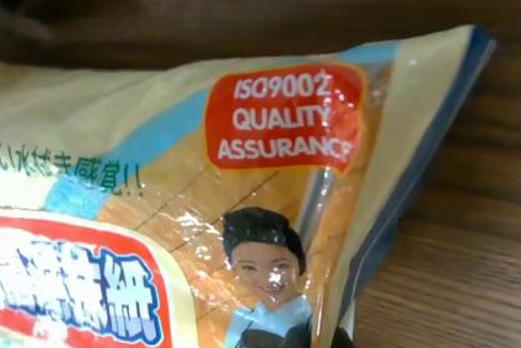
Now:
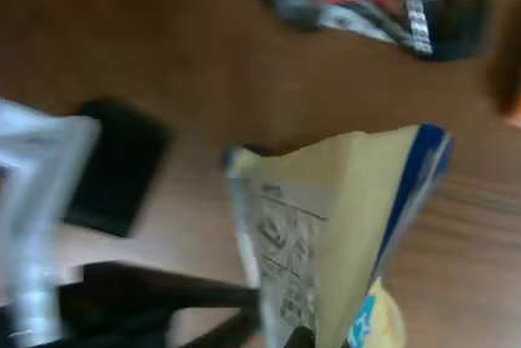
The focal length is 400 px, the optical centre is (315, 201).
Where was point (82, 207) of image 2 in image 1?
moved
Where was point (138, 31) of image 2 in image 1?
out of view
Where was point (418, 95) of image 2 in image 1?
out of view
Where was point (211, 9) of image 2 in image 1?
out of view
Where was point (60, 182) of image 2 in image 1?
out of view
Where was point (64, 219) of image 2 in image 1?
moved
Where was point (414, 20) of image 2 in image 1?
out of view
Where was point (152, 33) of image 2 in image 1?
out of view
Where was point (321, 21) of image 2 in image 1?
out of view
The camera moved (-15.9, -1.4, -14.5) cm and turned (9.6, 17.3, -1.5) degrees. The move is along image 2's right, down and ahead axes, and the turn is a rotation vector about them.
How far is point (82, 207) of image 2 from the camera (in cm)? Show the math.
Match in image 1: it moved, so can't triangulate
Depth ≈ 12.5 cm
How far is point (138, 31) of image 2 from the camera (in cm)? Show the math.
Match in image 1: out of view, so can't triangulate
Depth ≈ 26.4 cm
